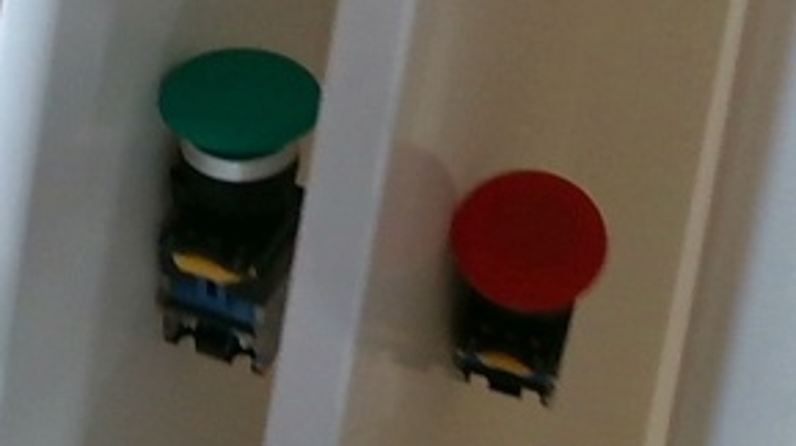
**Looking from the camera, on which side of the red cap @ (x=524, y=238) would you fail to find the green-capped button @ (x=232, y=100), left or right?**
Right.

**If the red cap @ (x=524, y=238) and the green-capped button @ (x=232, y=100) traded places in a tray, with the red cap @ (x=524, y=238) moving to where the green-capped button @ (x=232, y=100) is, which way in the image would the red cap @ (x=524, y=238) move, left or right?**
Left.

